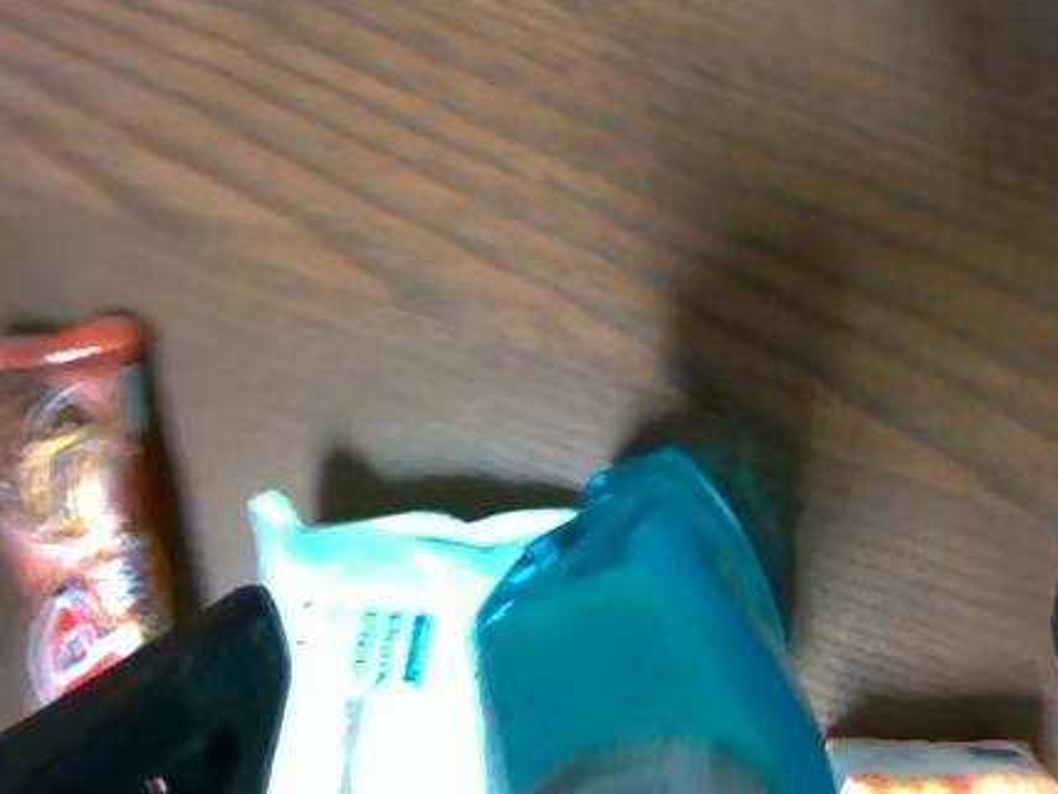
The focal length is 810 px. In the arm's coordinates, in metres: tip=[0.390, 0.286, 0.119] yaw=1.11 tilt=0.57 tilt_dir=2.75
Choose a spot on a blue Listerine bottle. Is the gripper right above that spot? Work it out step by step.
Blue Listerine bottle: at (643, 698)
Going straight down, the gripper lands at: (643, 640)
Gap right in the image: about 0.000 m
Gap up in the image: about -0.004 m
Image right, in the arm's axes = (cos(yaw), sin(yaw)) = (cos(1.11), sin(1.11)) = (0.445, 0.896)
Image up, in the arm's axes = (-sin(yaw), cos(yaw)) = (-0.896, 0.445)
Move = gap right * image right + gap up * image up = 0.000 * (0.445, 0.896) + (-0.004) * (-0.896, 0.445) = (0.004, -0.002) m
Target = tip + move = (0.390, 0.286) + (0.004, -0.002) = (0.394, 0.284) m
Length of the move = sqrt(0.004^2 + (-0.002)^2) = 0.004 m
Lined up (within 0.02 m)? 0.004 < 0.02, so yes
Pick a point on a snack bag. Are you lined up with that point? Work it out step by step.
Snack bag: at (381, 582)
Going straight down, the gripper lands at: (643, 640)
Gap right in the image: about -0.070 m
Gap up in the image: about -0.009 m (measured in the arm's xy plane; from this camera angle, the point appears above the landing spot)
Image right, in the arm's axes = (cos(yaw), sin(yaw)) = (cos(1.11), sin(1.11)) = (0.445, 0.896)
Image up, in the arm's axes = (-sin(yaw), cos(yaw)) = (-0.896, 0.445)
Move = gap right * image right + gap up * image up = -0.070 * (0.445, 0.896) + (-0.009) * (-0.896, 0.445) = (-0.023, -0.067) m
Target = tip + move = (0.390, 0.286) + (-0.023, -0.067) = (0.367, 0.219) m
Length of the move = sqrt((-0.023)^2 + (-0.067)^2) = 0.071 m
Lined up (within 0.02 m)? 0.071 >= 0.02, so no
